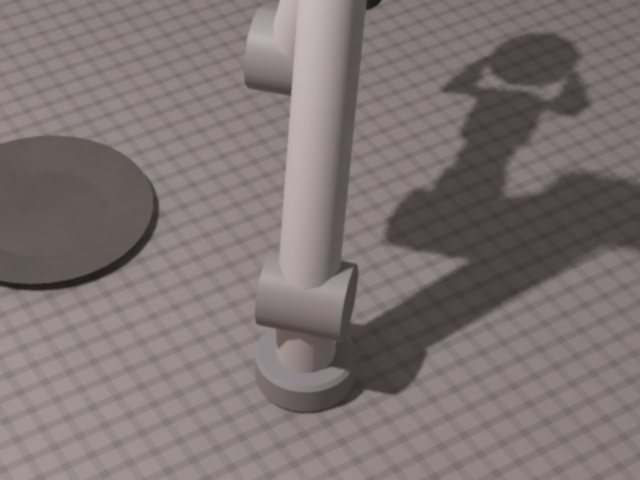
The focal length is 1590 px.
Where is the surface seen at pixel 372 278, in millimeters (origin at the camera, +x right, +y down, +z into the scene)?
(53, 39, 1615)

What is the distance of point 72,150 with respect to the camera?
172.9 cm

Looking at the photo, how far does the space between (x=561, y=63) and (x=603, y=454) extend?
59.0cm

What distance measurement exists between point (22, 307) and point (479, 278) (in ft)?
1.504

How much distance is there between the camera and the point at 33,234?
1643mm

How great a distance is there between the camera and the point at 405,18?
194.3cm

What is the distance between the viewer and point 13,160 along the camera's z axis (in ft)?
5.630

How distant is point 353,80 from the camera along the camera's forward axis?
130.9 cm

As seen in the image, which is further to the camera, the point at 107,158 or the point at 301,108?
the point at 107,158

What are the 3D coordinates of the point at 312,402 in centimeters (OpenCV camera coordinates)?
(-0.7, 15.0, 147.2)

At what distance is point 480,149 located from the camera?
176.7 cm

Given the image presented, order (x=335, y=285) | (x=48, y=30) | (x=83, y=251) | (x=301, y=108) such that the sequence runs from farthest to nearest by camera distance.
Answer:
(x=48, y=30) → (x=83, y=251) → (x=335, y=285) → (x=301, y=108)

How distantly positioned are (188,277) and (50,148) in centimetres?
24.3

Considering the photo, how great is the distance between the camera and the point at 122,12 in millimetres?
1936

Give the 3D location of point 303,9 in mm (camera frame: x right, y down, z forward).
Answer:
(-13, -185, 1277)

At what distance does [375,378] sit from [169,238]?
0.281 meters

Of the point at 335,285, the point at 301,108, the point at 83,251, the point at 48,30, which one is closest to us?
the point at 301,108

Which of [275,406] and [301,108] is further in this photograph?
[275,406]

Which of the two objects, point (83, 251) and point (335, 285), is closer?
point (335, 285)

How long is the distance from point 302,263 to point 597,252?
39.9 centimetres

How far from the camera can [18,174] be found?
1.708 meters

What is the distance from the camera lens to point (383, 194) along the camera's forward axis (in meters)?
1.708

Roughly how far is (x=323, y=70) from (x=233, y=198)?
0.427m
